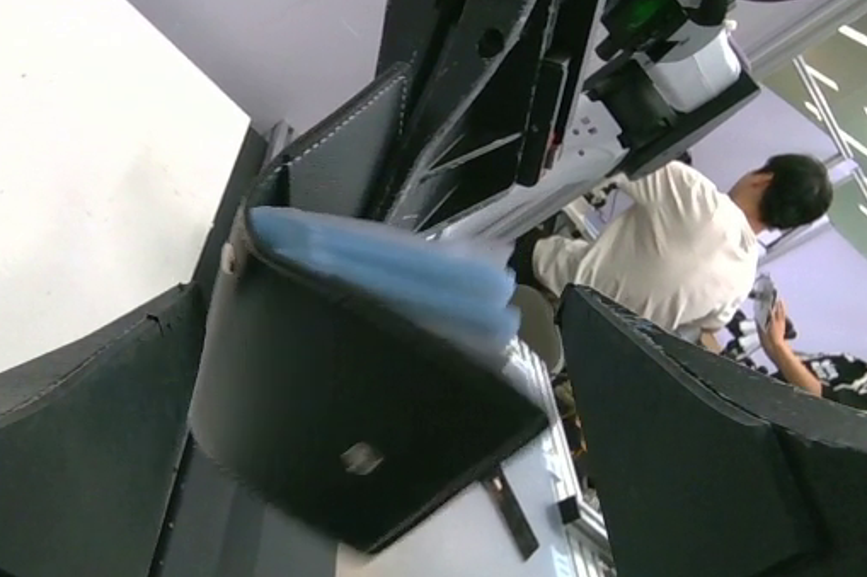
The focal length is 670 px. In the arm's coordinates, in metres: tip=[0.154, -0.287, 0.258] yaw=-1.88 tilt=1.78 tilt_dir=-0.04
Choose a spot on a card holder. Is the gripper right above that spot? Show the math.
Card holder: at (339, 409)
Where the gripper would land: below the image
Offset right in the image: about -0.005 m
Offset up in the image: about -0.034 m (measured in the arm's xy plane; from this camera angle, the point appears above the landing spot)
Image right, in the arm's axes = (cos(yaw), sin(yaw)) = (cos(-1.88), sin(-1.88)) = (-0.304, -0.953)
Image up, in the arm's axes = (-sin(yaw), cos(yaw)) = (0.953, -0.304)
Move = offset right * image right + offset up * image up = -0.005 * (-0.304, -0.953) + (-0.034) * (0.953, -0.304) = (-0.031, 0.015) m
Goal = tip + move = (0.154, -0.287) + (-0.031, 0.015) = (0.123, -0.272) m
Distance to move = sqrt((-0.031)^2 + 0.015^2) = 0.034 m
Lined up (within 0.02 m)? 0.034 >= 0.02, so no
